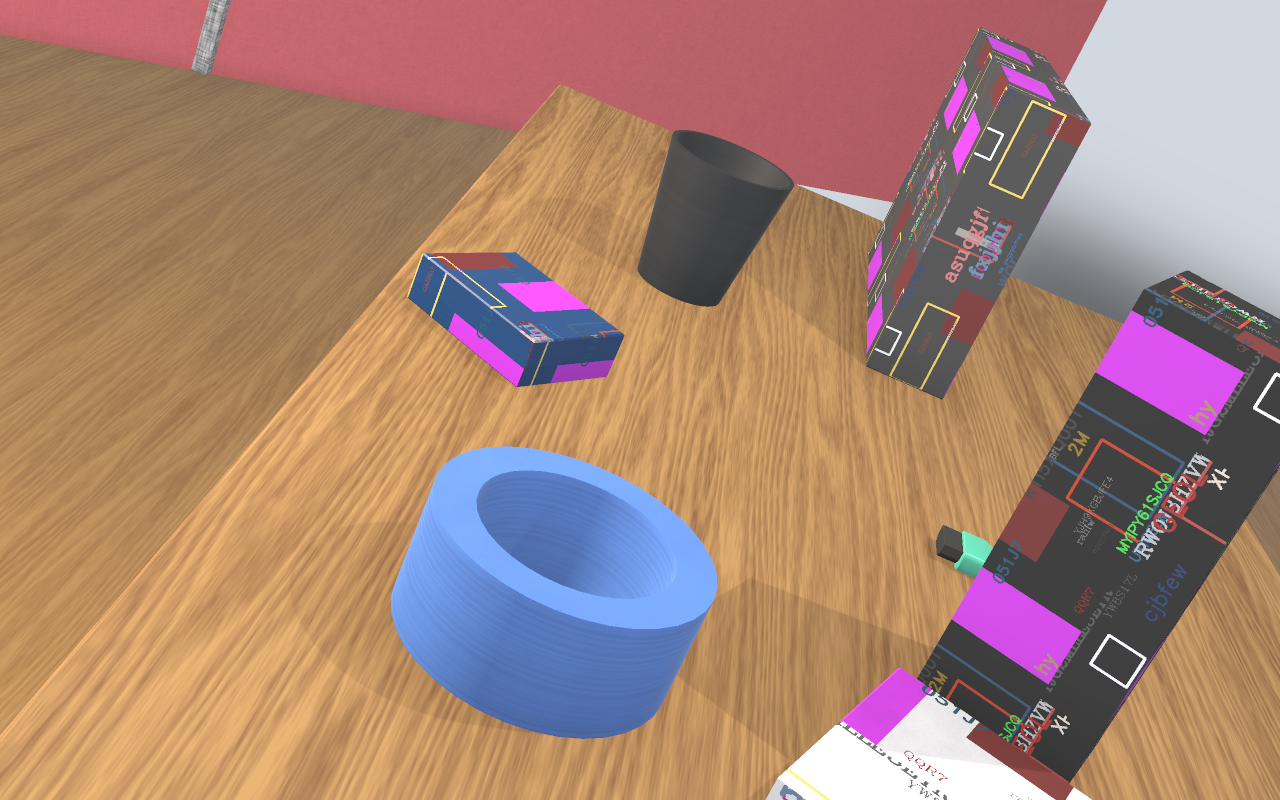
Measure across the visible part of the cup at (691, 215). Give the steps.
Physical size ≈ 6.8 cm
Edge pixels: (655, 199), (756, 243)
Size in pixels = √((756 − 655)² + (243 − 199)²) = 110 px
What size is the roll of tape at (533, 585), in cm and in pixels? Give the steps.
Physical size ≈ 10.2 cm
Edge pixels: (415, 532), (685, 655)
Size in pixels = √((685 − 415)² + (655 − 532)²) = 297 px
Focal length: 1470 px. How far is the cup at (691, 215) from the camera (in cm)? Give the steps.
Distance = focal length × physical size / size in pixels = 1470 × 6.8 / 110 = 90.9 cm
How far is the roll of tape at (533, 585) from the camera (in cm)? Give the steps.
Distance = focal length × physical size / size in pixels = 1470 × 10.2 / 297 = 50.5 cm
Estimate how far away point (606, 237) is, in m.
0.971
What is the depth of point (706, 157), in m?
0.945
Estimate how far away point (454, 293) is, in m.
0.739
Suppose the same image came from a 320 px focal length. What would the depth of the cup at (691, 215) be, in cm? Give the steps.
Distance = focal length × physical size / size in pixels = 320 × 6.8 / 110 = 19.8 cm
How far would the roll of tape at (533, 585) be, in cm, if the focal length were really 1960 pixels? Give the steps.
Distance = focal length × physical size / size in pixels = 1960 × 10.2 / 297 = 67.3 cm
